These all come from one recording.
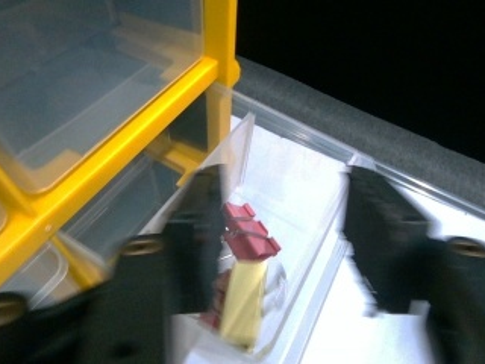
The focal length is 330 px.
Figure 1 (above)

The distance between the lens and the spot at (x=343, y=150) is 17.9 cm.
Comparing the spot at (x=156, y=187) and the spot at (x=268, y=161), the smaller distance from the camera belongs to the spot at (x=156, y=187).
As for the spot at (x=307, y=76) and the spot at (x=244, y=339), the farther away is the spot at (x=307, y=76).
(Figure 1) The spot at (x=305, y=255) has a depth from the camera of 34.9 cm.
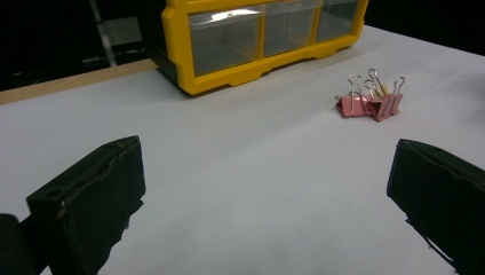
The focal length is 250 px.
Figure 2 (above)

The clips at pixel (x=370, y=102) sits 31.4 cm from the camera.
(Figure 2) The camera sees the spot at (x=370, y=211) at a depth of 21.5 cm.
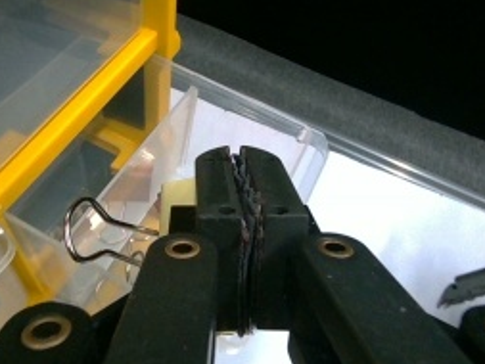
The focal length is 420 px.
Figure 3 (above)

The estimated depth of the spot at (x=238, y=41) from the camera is 138.9 cm.
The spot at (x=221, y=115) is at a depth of 23.5 cm.
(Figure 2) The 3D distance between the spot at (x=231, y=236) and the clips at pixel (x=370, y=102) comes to 24.2 cm.
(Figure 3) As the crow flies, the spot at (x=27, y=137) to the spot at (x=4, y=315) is 9.9 cm.
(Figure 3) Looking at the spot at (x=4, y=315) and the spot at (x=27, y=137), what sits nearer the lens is the spot at (x=27, y=137).
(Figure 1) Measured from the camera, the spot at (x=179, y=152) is 26.2 cm away.
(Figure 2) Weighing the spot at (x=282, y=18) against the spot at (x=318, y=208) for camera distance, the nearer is the spot at (x=318, y=208).
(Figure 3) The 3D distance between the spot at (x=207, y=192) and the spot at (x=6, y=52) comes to 9.1 cm.
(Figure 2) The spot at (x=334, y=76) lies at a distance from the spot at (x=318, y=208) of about 27.0 cm.
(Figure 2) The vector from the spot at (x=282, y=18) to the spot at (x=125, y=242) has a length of 35.3 cm.
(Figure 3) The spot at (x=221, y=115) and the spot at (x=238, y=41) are 123.4 cm apart.
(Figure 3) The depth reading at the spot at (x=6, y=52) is 12.9 cm.
